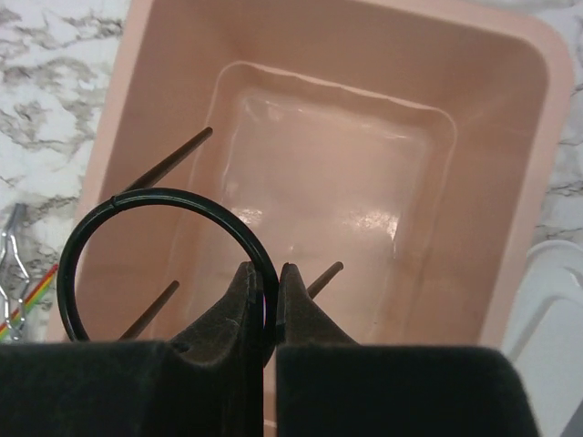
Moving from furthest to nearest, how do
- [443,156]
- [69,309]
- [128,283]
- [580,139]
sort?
1. [580,139]
2. [443,156]
3. [128,283]
4. [69,309]

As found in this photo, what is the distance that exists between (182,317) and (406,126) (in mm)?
242

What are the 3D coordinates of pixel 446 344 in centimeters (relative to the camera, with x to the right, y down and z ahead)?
(8.4, 6.8, 21.3)

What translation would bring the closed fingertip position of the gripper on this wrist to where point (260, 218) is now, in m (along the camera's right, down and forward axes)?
(-0.020, -0.019, 0.183)

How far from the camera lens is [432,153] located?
311 mm

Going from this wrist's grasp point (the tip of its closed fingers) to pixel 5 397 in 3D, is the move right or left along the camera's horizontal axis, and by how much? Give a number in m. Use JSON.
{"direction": "left", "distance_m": 0.016}

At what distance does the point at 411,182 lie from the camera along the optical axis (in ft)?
1.046

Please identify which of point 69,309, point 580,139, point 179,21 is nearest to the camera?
point 69,309

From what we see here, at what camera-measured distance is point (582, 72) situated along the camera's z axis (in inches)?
12.46

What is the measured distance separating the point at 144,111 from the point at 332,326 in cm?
17.3

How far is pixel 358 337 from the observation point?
12.66 inches

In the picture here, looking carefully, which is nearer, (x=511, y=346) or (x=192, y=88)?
(x=192, y=88)

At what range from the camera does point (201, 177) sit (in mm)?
311

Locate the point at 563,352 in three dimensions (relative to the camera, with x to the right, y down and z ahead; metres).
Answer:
(0.211, 0.104, 0.304)

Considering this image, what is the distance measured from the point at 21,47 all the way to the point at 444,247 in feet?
1.298

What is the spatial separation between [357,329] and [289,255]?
0.082 m

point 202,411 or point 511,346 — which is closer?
point 202,411

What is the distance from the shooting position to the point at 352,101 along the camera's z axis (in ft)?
0.995

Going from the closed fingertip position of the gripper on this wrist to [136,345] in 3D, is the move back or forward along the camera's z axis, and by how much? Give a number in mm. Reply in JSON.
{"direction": "back", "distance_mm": 115}

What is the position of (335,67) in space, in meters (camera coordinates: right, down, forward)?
(0.029, -0.099, 0.261)

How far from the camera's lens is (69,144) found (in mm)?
348

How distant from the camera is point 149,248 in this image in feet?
0.864

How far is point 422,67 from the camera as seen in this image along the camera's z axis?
23.1 centimetres

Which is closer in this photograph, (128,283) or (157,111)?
(157,111)

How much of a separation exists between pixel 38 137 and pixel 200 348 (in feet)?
1.185

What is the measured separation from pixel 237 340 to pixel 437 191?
248 millimetres

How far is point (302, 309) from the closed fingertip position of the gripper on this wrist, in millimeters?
54
